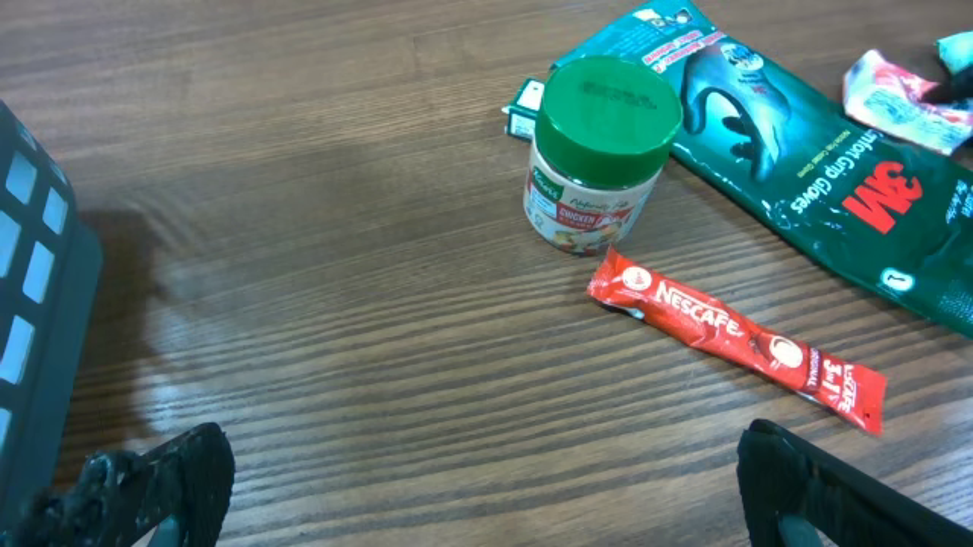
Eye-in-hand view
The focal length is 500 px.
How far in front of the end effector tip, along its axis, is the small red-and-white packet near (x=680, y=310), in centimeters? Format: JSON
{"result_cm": 15.1}
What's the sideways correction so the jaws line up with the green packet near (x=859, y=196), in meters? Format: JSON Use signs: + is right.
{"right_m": 0.222}
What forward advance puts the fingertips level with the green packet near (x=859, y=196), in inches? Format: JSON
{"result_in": 8.4}
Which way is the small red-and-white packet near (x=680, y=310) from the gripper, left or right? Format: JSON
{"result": "right"}
